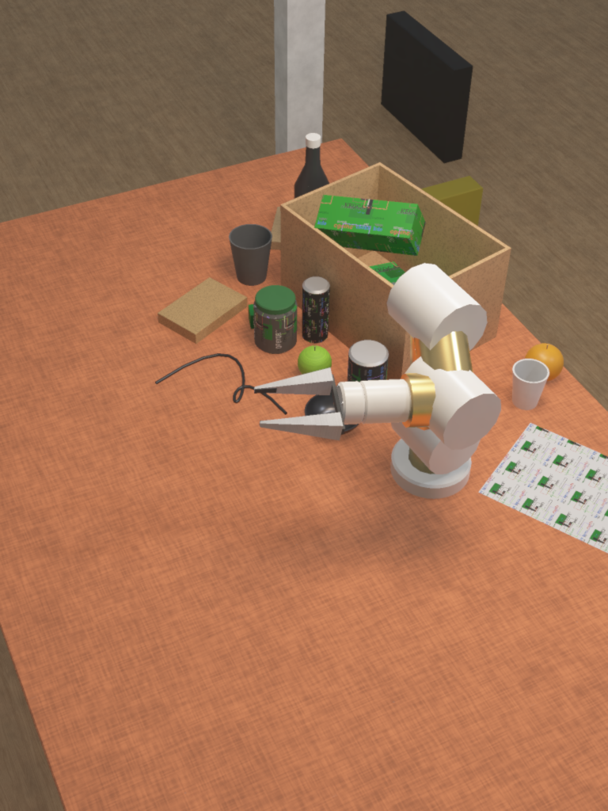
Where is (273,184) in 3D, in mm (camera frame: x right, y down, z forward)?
(-73, -527, 2684)

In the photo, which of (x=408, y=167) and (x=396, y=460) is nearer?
(x=396, y=460)

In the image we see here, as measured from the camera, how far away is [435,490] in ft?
6.390

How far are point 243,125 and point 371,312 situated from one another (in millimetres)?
2800

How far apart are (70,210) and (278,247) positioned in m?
0.505

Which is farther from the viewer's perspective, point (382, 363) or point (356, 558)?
point (382, 363)

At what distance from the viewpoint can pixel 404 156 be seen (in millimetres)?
4556

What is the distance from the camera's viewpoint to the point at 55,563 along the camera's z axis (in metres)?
1.857

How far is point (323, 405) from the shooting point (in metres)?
2.117

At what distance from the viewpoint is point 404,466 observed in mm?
1974

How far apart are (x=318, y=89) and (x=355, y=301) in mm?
1354

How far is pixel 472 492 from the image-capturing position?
197.9cm

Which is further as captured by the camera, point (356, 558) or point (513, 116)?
point (513, 116)

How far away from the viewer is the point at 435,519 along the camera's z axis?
1.934 m

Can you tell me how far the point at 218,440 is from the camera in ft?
6.773

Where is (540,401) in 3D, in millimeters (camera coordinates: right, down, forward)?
(451, -8, 2149)

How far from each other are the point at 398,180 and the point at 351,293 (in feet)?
1.006
